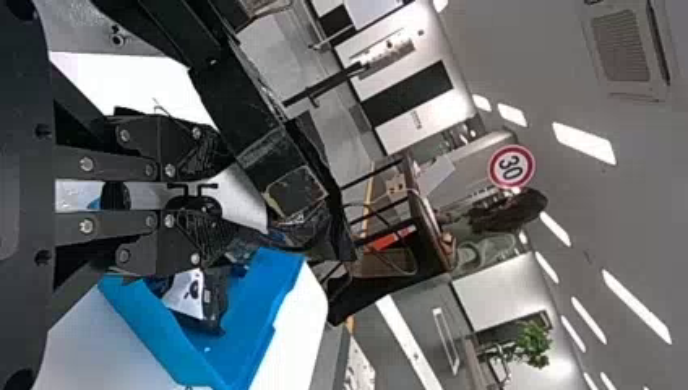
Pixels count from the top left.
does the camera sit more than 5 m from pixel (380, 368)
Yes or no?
No
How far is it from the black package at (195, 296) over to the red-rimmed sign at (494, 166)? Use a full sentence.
The vector from the black package at (195, 296) to the red-rimmed sign at (494, 166) has a length of 3.45 m.
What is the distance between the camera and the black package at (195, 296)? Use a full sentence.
The estimated depth of the black package at (195, 296) from the camera is 0.40 m.
